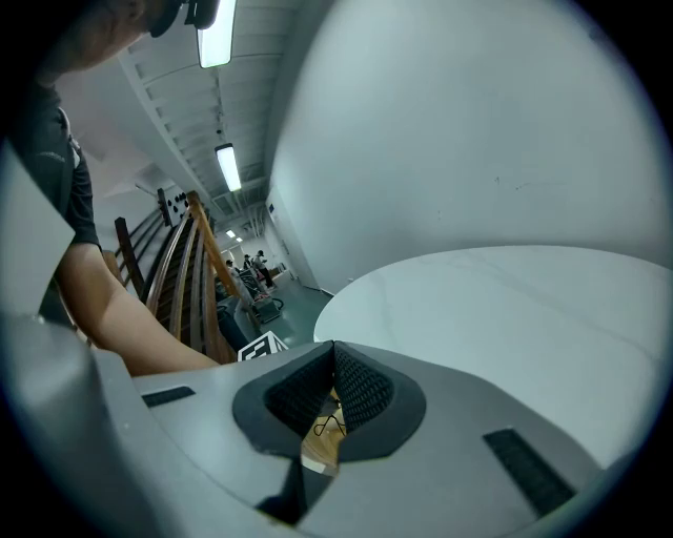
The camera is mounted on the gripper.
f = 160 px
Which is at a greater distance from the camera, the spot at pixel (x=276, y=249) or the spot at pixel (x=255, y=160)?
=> The spot at pixel (x=276, y=249)
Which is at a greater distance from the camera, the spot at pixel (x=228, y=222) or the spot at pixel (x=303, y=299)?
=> The spot at pixel (x=228, y=222)
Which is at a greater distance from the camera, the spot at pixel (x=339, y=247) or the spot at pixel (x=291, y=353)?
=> The spot at pixel (x=339, y=247)
